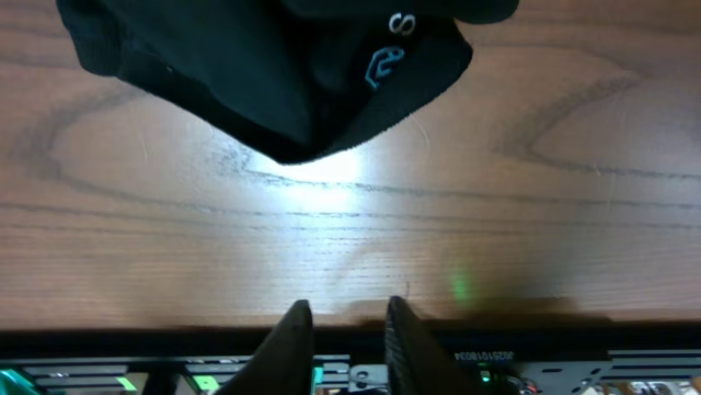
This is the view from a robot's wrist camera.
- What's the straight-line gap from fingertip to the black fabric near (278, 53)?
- 8.7 cm.
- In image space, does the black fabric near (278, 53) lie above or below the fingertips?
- Above.
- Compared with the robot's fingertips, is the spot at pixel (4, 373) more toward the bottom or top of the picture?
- Bottom.
